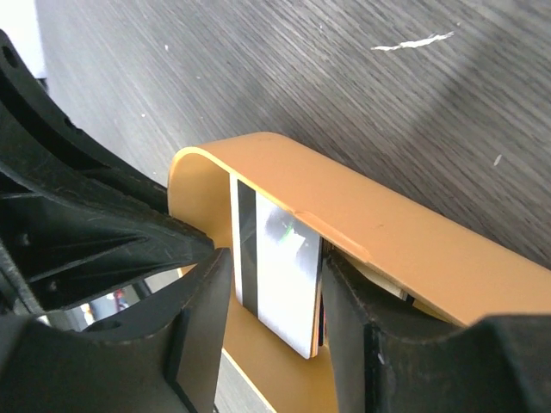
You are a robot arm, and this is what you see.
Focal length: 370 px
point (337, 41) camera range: 127 millimetres
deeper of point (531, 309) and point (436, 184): Point (436, 184)
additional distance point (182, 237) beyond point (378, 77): 52 millimetres
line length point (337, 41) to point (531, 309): 99 millimetres
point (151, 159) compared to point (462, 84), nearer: Point (462, 84)
